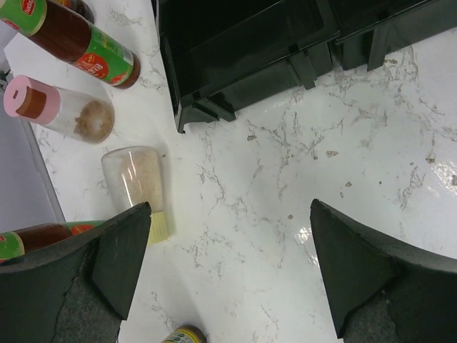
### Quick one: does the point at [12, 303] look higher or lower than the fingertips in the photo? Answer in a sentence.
In the photo, the point at [12, 303] appears lower than the fingertips.

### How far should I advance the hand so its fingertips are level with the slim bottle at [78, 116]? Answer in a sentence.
The forward distance from the fingertips along the tool axis to the slim bottle at [78, 116] is 19 cm.

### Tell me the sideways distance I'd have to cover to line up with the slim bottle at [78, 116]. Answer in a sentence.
The lateral move that lines the hand up with the slim bottle at [78, 116] is 19 cm left.

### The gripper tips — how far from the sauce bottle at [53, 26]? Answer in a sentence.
From the end effector fingertips to the sauce bottle at [53, 26] it is 26 cm.

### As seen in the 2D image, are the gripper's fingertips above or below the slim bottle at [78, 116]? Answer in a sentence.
In the 2D image, the gripper's fingertips are below the slim bottle at [78, 116].

